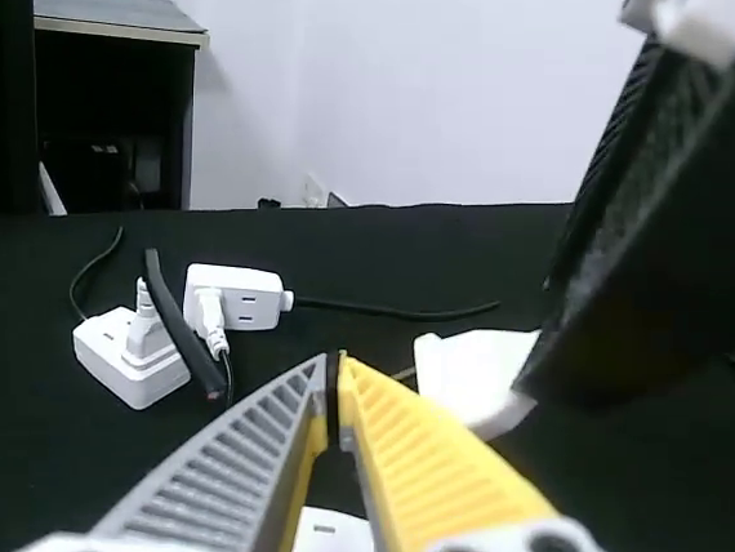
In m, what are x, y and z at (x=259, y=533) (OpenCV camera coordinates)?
(-0.015, 0.037, 0.085)

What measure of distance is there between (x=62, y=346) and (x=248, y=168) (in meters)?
1.803

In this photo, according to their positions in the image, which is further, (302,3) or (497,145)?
(302,3)

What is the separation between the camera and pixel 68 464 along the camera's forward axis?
0.215m

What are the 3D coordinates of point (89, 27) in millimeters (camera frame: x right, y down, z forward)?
(-785, -701, 1642)

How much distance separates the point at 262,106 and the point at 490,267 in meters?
1.645

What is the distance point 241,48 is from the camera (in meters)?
1.832

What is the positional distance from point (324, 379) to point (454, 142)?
3.540 feet

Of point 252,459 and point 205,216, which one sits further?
point 205,216

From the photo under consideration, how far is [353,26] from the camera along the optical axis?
149.3 cm

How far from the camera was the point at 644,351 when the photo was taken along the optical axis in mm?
81

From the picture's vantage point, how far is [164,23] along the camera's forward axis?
1.710 metres

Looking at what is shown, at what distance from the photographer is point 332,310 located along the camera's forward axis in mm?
336

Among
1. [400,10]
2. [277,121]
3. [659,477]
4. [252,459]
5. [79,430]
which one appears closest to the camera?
[252,459]

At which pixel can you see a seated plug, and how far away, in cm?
(141, 311), 23.2 cm

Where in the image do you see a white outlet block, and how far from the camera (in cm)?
(116, 350), 24.6 cm

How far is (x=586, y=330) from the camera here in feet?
0.281

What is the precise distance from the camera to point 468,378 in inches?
4.88

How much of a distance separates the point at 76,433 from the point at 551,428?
0.694 ft
